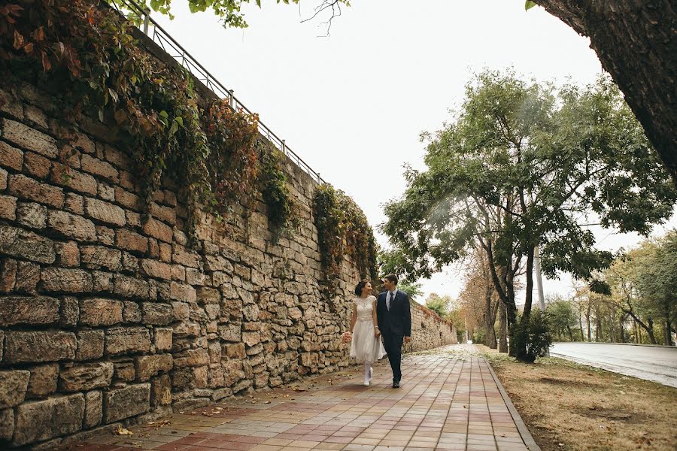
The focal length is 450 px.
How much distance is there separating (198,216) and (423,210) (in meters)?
9.57

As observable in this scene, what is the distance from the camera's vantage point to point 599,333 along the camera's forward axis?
198 ft

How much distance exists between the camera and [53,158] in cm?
352

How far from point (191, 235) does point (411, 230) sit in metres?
10.4

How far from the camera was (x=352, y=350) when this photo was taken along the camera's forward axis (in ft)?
25.1

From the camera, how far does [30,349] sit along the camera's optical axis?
3121 millimetres

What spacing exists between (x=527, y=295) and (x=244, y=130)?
453 inches

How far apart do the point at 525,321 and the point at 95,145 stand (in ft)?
40.3

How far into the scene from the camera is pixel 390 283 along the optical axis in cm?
767

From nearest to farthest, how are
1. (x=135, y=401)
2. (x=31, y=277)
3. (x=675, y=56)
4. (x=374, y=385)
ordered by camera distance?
(x=675, y=56) < (x=31, y=277) < (x=135, y=401) < (x=374, y=385)

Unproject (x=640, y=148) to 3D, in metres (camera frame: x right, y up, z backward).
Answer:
(7.06, 1.80, -10.53)

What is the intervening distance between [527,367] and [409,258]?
5354 mm

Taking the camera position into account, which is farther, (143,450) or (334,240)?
(334,240)

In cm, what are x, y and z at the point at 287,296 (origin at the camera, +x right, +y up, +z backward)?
(-86, -121, -766)

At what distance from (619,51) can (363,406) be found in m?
4.34

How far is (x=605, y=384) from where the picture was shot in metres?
8.20

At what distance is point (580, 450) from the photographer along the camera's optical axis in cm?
356

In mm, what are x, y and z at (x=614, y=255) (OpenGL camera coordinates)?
(7542, -831, -12297)

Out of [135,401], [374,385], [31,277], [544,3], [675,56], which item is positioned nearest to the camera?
[675,56]

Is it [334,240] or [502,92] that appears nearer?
[334,240]

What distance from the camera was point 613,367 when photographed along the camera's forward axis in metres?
13.5

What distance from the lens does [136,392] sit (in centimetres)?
404
